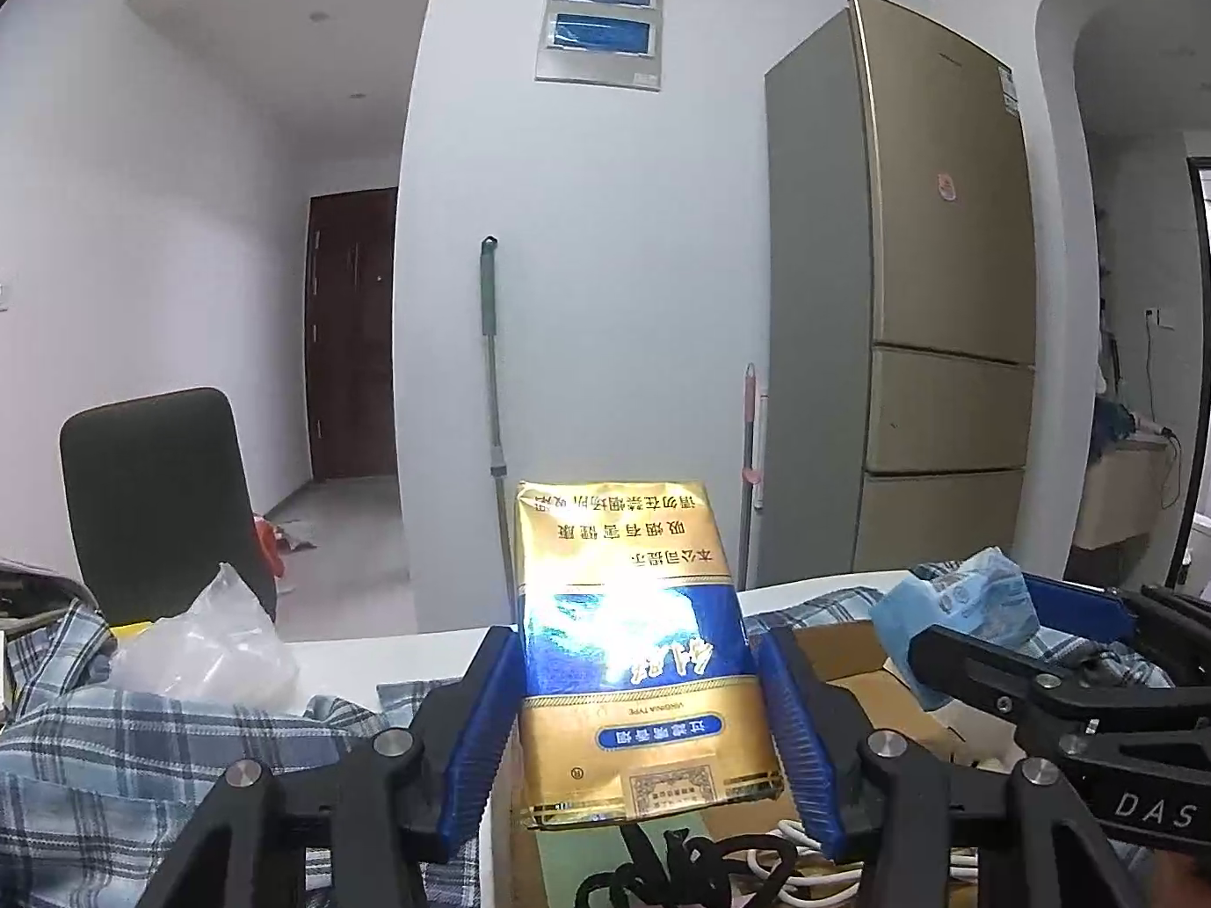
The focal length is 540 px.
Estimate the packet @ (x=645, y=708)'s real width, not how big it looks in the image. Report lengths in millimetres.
50
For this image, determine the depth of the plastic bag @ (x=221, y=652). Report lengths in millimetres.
217
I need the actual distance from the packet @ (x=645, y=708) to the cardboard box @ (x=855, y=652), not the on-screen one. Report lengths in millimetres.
233
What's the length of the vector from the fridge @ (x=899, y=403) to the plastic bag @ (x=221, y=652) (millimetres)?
1068
